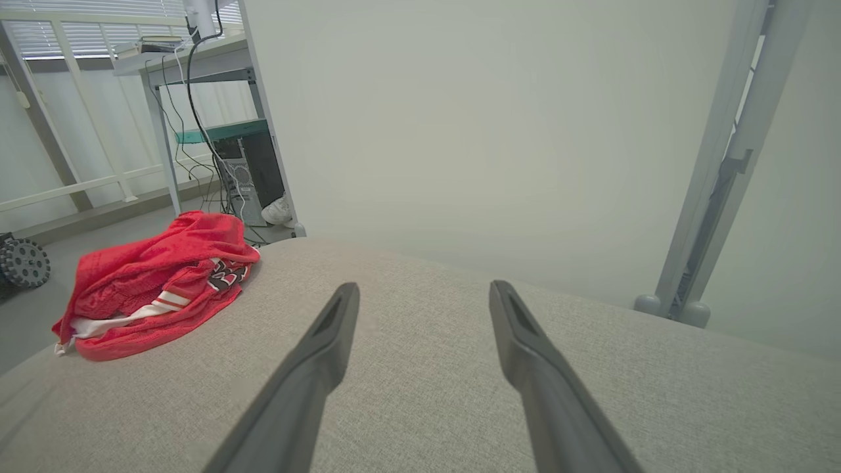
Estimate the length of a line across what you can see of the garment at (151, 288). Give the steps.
True size ≈ 12.1 cm
Endpoints: (132, 243), (173, 339)
Size in the image = √((173 - 132)² + (339 - 243)²) = 104 px
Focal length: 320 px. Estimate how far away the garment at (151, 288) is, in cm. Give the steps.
Distance from the camera = focal length × true size / size in the image = 320 × 12.1 / 104 = 37.2 cm
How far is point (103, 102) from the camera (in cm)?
190.4
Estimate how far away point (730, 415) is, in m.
0.230
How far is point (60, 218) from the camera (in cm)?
185.7
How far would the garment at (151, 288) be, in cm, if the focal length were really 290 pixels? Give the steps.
Distance from the camera = focal length × true size / size in the image = 290 × 12.1 / 104 = 33.7 cm
